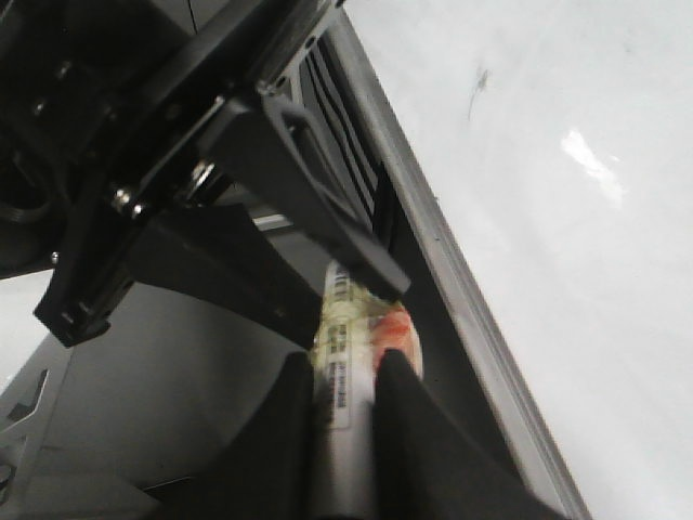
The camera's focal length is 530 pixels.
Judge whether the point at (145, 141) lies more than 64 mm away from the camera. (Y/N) Y
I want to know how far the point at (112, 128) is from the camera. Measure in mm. Roughly 142 mm from the viewpoint.
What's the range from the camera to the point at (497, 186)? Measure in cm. Its depth is about 27.3 cm.
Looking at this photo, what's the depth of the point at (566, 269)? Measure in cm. 23.7 cm, roughly.
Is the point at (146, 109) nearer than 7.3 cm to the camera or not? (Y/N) N
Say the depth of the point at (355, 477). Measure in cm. I'd estimate 8.7 cm.
